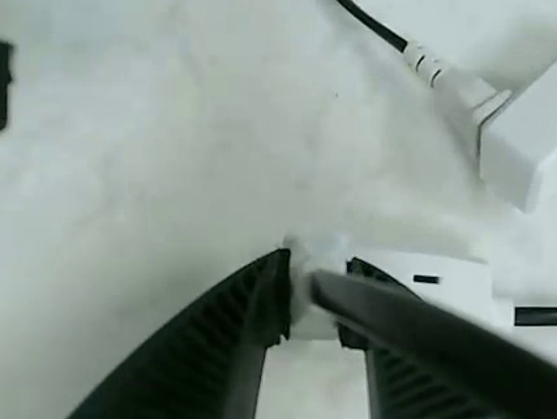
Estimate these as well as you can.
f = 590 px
How much further away from here is pixel x=376, y=112 than pixel x=551, y=187?
1) 10.7 in
2) 2.7 in
3) 5.3 in
4) 1.3 in
4)
For this image, determine the depth of the white socket block at pixel x=444, y=281.
1) 9.4 in
2) 6.5 in
2)
Please report the distance between the lens and pixel x=178, y=71.
1) 23.9 in
2) 13.7 in
3) 7.8 in
3)
What's the range from the camera to pixel x=468, y=236?
1) 6.7 in
2) 3.8 in
3) 11.9 in
4) 2.1 in
1)
Tell me how far into the scene pixel x=300, y=8 sits, measured from the camera.
1) 7.9 in
2) 12.0 in
1)
how far is pixel x=206, y=75 from the white socket block at pixel x=444, y=281 in real life
1) 6.2 in
2) 2.6 in
3) 9.7 in
4) 4.0 in
4)
Depth reading at pixel x=151, y=148?
1) 1.8 in
2) 7.5 in
3) 3.6 in
2)
How long would a straight line from pixel x=376, y=112 to pixel x=468, y=236 be?
1) 8.4 in
2) 0.9 in
3) 4.0 in
4) 1.9 in
4)
